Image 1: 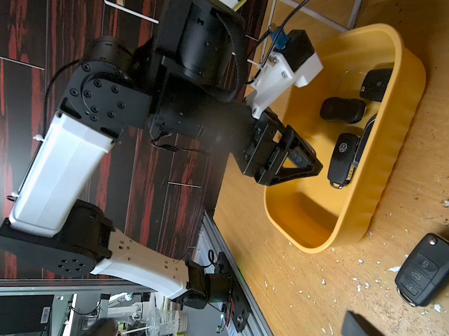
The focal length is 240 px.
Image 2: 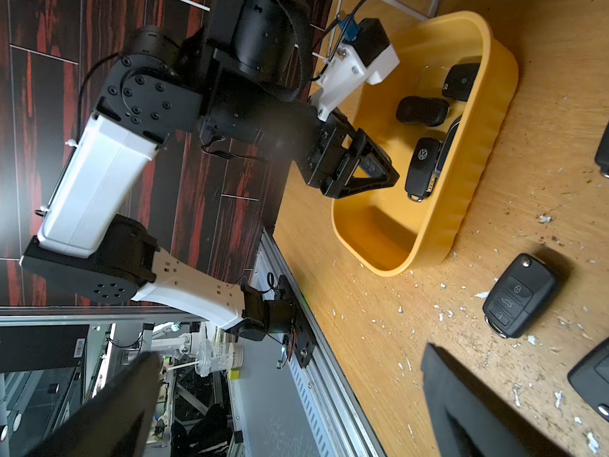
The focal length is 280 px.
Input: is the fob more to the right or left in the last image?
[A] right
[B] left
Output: A
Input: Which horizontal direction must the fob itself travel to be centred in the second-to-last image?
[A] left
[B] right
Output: A
